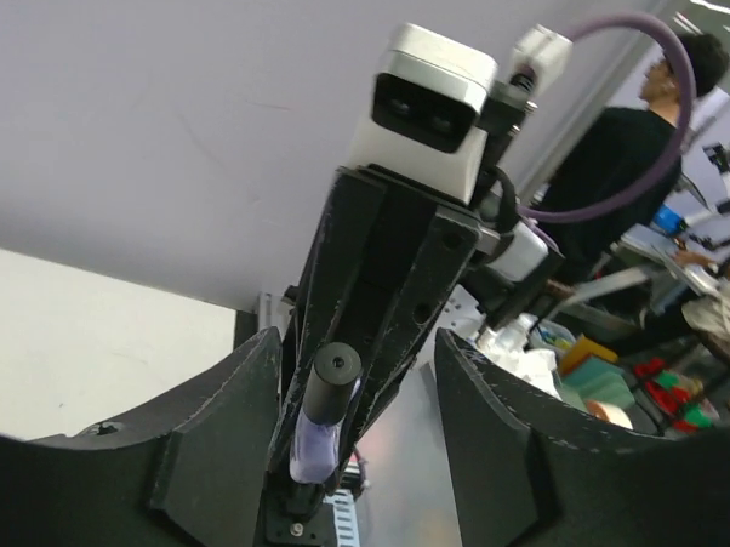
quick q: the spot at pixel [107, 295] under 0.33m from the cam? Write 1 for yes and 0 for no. 0
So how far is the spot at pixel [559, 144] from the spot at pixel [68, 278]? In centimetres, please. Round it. It's about 72cm.
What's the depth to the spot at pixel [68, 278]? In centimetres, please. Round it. The depth is 64cm.
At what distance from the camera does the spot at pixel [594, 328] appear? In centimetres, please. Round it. The depth is 313cm.
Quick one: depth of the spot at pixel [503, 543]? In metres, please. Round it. It's roughly 0.08m from the lens.
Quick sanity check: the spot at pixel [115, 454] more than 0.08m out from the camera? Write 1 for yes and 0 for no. 0
